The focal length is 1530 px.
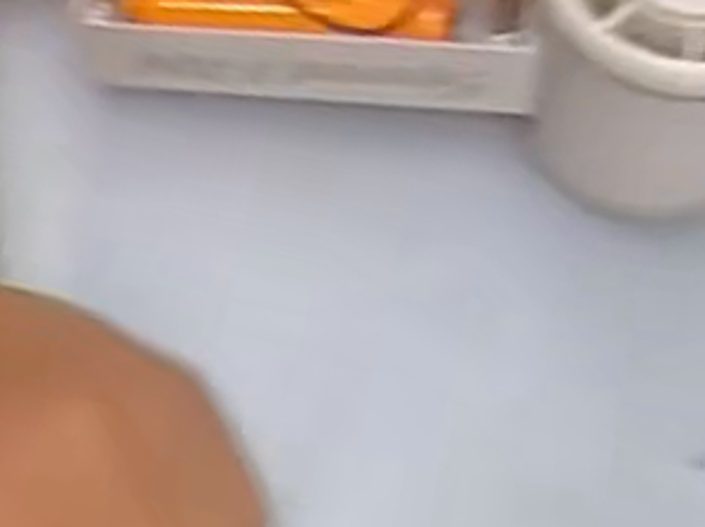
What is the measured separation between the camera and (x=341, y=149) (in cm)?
34.2

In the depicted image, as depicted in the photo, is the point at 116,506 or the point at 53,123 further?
the point at 53,123

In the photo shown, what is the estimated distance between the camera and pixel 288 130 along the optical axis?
344 mm

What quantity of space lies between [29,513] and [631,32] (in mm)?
146

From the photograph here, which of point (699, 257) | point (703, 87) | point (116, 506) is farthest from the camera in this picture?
point (699, 257)

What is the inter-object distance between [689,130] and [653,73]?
5.4 cm

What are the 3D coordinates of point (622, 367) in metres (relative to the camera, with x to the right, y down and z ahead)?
(0.056, 0.022, 0.331)

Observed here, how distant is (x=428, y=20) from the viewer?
0.32m

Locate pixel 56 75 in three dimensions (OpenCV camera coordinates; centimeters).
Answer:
(-6.9, -4.4, 35.0)

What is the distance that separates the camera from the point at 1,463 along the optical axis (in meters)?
0.25

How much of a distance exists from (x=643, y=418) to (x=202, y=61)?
0.12m

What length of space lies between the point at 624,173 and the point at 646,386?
47 millimetres

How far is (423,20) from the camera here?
1.055ft

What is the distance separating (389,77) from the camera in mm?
329

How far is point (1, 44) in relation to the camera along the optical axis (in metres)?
0.35

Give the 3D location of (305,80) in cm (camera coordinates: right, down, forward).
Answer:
(-1.0, -4.0, 33.0)

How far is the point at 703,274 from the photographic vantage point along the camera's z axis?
0.34 meters

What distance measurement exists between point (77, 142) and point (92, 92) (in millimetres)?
12

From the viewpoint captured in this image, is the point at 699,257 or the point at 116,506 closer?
the point at 116,506

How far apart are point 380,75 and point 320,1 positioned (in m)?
0.02

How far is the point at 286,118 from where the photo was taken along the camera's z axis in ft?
1.13

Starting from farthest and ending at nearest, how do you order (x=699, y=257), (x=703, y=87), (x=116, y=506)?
(x=699, y=257)
(x=703, y=87)
(x=116, y=506)
